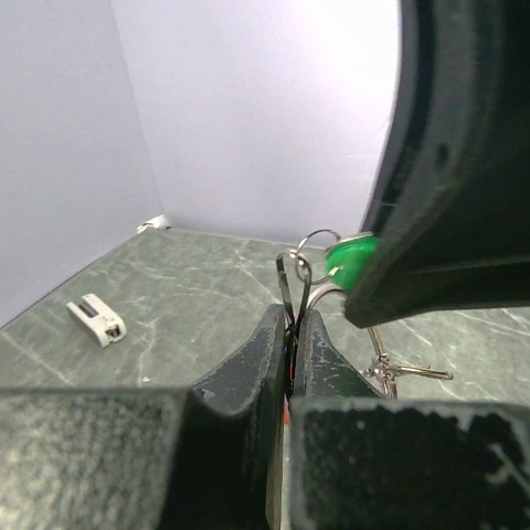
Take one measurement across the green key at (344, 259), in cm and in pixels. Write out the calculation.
Actual span ~ 1.7 cm
Opposite edges: (332, 281), (360, 234)
Span in pixels = sqrt((360 - 332)**2 + (281 - 234)**2) = 55 px
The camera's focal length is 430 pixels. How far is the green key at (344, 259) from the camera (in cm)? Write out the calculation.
Depth = focal length * actual span / span in pixels = 430 * 1.7 / 55 = 13.3 cm
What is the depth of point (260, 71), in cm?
67.8
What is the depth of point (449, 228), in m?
0.108
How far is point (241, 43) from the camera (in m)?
0.666
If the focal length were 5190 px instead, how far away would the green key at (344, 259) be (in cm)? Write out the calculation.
Depth = focal length * actual span / span in pixels = 5190 * 1.7 / 55 = 160.4 cm
